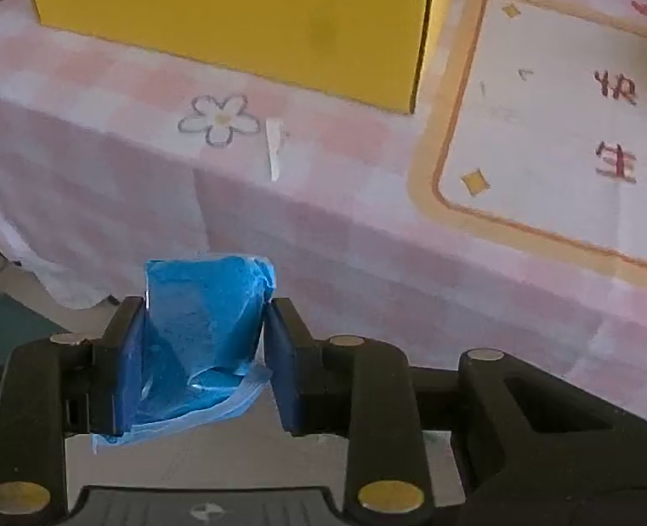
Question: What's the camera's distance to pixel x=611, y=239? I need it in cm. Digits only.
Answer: 27.2

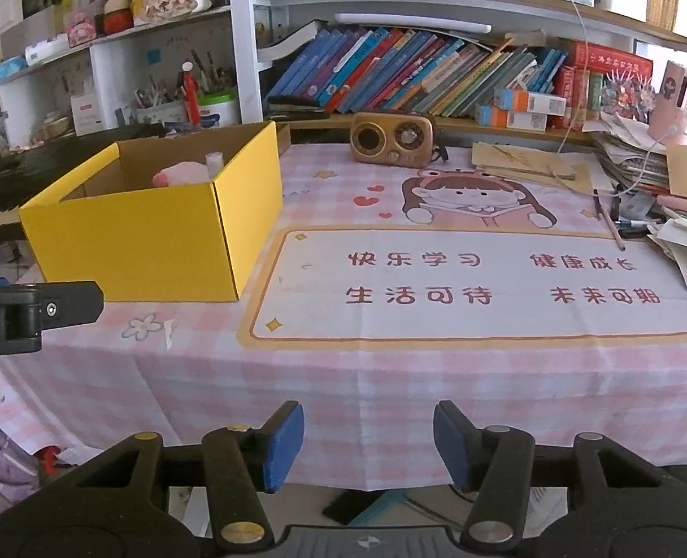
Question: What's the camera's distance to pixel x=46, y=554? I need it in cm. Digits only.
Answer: 4.0

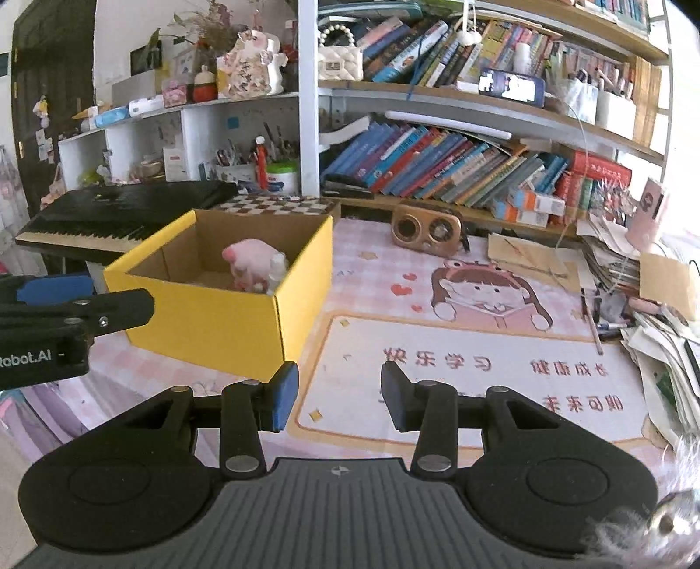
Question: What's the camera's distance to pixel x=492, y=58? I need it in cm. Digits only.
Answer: 55.3

